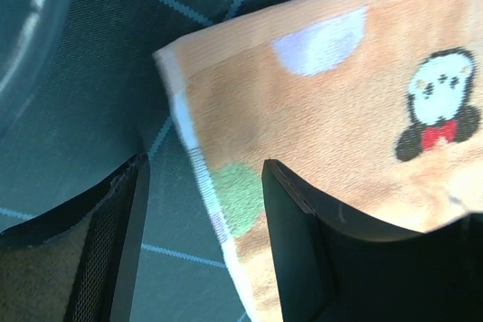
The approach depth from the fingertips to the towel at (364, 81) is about 1.4 inches.
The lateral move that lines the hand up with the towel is 2.8 inches right.
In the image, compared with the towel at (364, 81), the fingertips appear lower.
